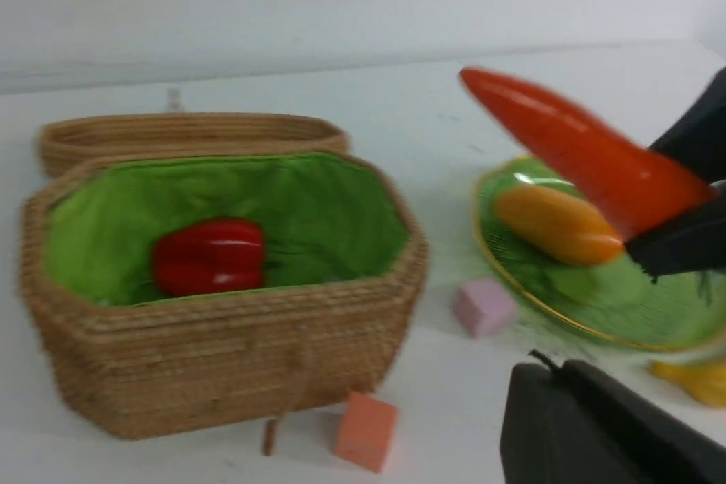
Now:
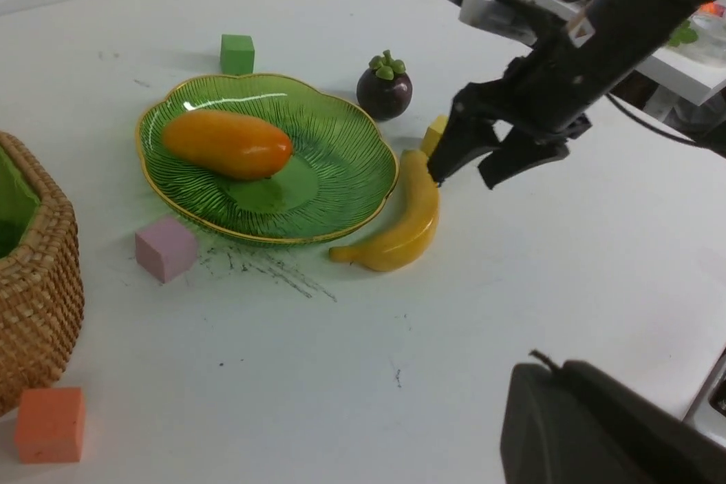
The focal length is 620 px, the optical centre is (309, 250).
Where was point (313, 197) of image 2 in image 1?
[637, 298]
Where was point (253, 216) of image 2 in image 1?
[570, 301]
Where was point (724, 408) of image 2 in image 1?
out of view
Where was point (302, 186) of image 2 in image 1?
[626, 283]
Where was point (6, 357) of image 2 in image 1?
[348, 359]
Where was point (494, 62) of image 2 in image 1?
out of view
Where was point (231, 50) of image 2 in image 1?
hidden
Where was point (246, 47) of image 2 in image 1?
hidden
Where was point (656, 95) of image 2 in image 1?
out of view
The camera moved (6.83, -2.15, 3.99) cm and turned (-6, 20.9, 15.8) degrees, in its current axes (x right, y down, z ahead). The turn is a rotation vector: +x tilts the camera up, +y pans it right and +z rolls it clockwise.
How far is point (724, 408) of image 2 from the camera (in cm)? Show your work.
Same point in image 1: out of view, so can't triangulate
Estimated depth: about 52.4 cm
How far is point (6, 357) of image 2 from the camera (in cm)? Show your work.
Same point in image 1: (348, 359)
Lens distortion: small
With the camera's turn undone = (348, 359) rotated by (6, -20.9, -15.8) degrees = (140, 313)
Shift in x = 140 - 6 = 134 px
Pixels from centre = 140 - 309 = -169 px
Depth = (focal length * move right - pixels from centre * move ahead) / shift = (620 * 6.83 - (-169) * 3.99) / 134 = (4234.6 - (-674.31)) / 134 = 4908.91 / 134 = 36.6 cm
